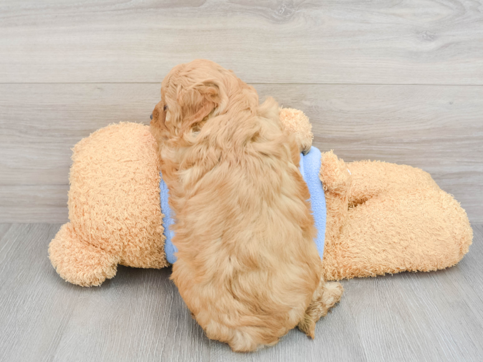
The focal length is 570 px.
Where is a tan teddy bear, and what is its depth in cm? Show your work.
Location: (354, 212)
Edge pixels: (70, 202), (469, 224)
Size in pixels = √((469 - 70)² + (224 - 202)²) = 400 px
True size ≈ 46.2 cm
Depth = focal length · true size / size in pixels = 570 · 46.2 / 400 = 65.8 cm
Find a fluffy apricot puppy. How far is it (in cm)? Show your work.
Location: (237, 209)
Edge pixels: (197, 60), (275, 341)
Size in pixels = √((275 - 197)² + (341 - 60)²) = 292 px
True size ≈ 27.9 cm
Depth = focal length · true size / size in pixels = 570 · 27.9 / 292 = 54.5 cm
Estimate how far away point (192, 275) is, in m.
0.551
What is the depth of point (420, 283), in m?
0.676
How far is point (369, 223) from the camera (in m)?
0.681
